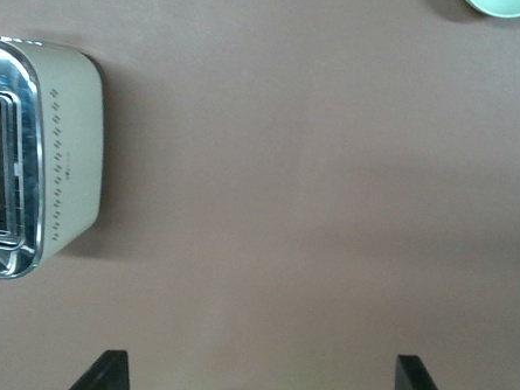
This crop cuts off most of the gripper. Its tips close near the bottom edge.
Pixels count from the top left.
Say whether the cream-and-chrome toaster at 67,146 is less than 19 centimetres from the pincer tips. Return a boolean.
false
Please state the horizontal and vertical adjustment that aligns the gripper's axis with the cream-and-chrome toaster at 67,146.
23.8 centimetres to the left and 10.1 centimetres up
